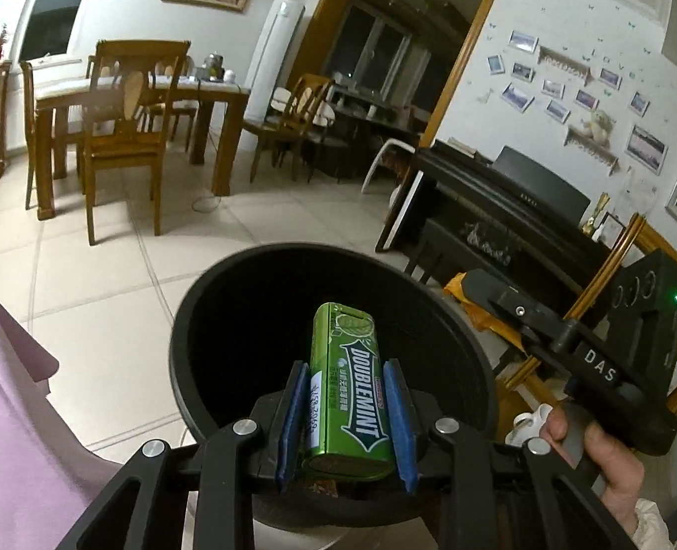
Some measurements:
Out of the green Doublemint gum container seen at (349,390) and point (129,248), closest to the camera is the green Doublemint gum container seen at (349,390).
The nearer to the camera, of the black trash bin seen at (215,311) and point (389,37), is the black trash bin seen at (215,311).
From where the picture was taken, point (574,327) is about 0.4 feet away.
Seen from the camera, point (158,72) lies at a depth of 7.4 feet.
